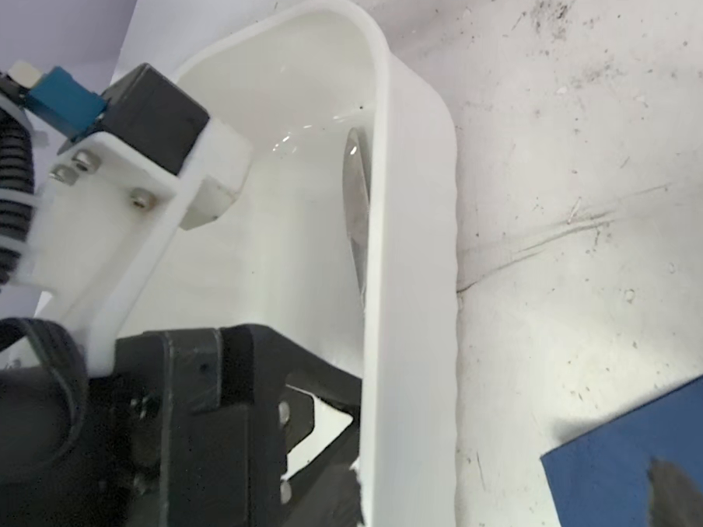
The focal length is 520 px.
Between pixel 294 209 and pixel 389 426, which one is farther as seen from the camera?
pixel 294 209

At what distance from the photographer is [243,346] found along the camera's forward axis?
168 millimetres

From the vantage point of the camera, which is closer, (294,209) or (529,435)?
(529,435)

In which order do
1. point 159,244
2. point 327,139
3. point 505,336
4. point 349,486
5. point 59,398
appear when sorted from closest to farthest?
point 349,486 → point 59,398 → point 159,244 → point 505,336 → point 327,139

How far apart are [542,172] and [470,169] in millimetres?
36

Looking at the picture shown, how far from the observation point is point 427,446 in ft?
0.618

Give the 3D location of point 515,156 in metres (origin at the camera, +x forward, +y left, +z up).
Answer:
(0.212, -0.070, 0.043)

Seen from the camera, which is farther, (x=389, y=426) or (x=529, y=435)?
(x=529, y=435)

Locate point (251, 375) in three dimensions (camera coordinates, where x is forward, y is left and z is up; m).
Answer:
(0.165, 0.025, -0.028)

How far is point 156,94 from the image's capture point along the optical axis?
191mm

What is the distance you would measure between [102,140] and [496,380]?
0.505 feet

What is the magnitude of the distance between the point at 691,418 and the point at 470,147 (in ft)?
0.443

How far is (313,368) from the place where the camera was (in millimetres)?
194

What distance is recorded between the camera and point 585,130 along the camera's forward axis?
19.0 centimetres

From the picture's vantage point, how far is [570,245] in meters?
0.191

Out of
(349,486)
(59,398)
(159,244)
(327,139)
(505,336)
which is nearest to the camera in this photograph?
(349,486)

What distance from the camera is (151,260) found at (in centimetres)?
17.6

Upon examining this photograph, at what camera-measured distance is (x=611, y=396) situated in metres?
0.175

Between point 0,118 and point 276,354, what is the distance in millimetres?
97

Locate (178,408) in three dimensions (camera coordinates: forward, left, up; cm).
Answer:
(14.6, 3.8, -3.1)

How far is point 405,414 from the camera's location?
0.586 ft

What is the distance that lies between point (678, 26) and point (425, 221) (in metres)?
0.120
